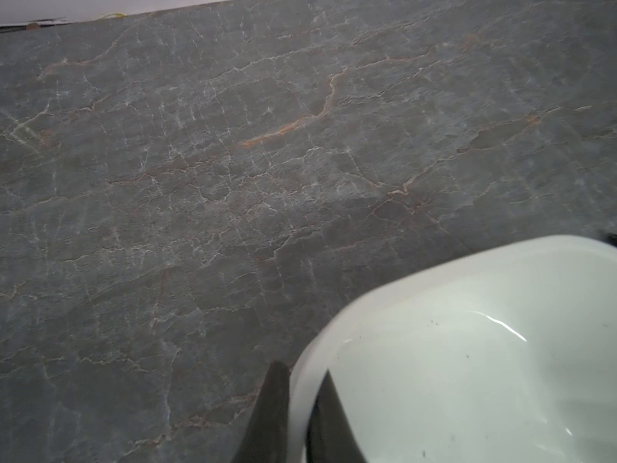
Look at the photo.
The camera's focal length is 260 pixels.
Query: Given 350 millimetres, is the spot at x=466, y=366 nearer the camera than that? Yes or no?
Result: yes
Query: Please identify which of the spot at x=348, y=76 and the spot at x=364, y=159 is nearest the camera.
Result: the spot at x=364, y=159
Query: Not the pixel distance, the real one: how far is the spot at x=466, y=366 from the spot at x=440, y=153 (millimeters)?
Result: roughly 141 millimetres
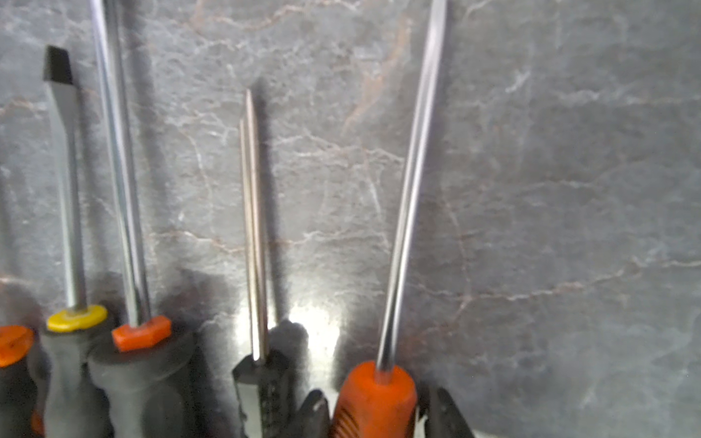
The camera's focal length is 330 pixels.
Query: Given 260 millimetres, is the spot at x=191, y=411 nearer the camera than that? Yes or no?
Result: yes
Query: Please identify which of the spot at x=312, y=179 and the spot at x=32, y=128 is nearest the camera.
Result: the spot at x=312, y=179
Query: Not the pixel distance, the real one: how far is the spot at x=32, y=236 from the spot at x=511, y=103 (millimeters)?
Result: roughly 155 millimetres
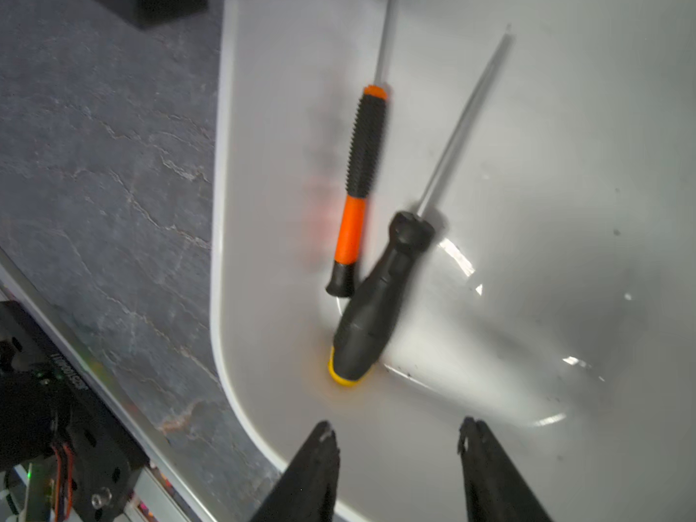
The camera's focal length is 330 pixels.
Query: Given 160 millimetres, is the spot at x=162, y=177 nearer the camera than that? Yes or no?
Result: no
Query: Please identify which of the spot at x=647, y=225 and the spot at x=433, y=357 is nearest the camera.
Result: the spot at x=647, y=225
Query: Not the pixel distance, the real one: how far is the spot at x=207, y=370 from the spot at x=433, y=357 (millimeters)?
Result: roughly 156 millimetres
